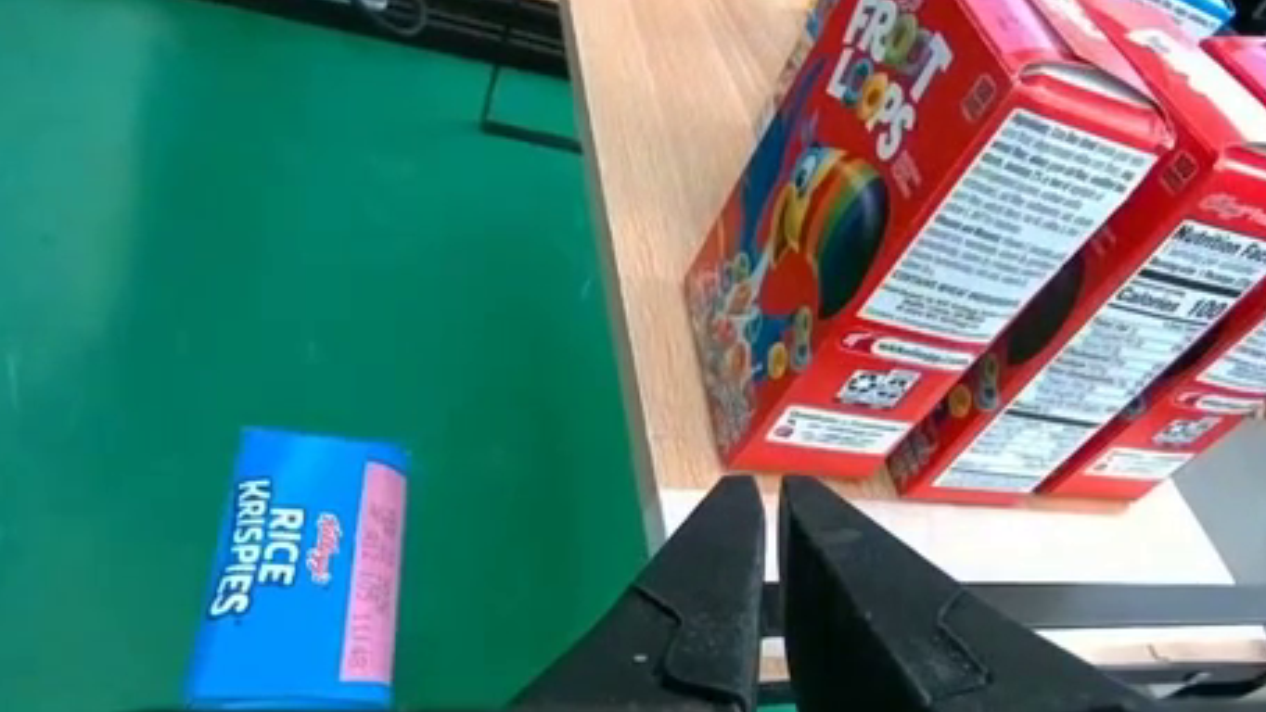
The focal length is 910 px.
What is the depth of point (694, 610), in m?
0.072
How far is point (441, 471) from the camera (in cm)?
37.4
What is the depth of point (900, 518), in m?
0.246
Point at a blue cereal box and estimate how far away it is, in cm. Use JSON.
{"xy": [296, 641], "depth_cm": 18.8}
